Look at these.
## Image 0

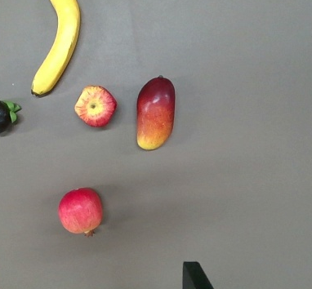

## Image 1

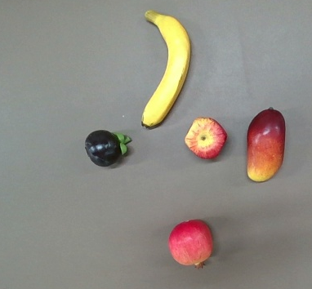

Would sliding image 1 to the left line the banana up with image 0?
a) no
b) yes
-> b
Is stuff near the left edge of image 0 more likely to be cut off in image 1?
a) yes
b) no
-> b
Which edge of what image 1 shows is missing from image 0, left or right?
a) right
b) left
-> b
